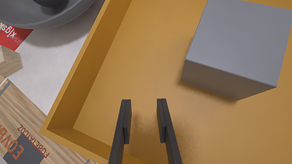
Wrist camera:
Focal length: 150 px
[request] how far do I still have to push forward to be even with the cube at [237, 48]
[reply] Around 1.4 cm forward.
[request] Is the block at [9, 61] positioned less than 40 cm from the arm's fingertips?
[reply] yes
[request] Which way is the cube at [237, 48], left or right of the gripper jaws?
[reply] Right!
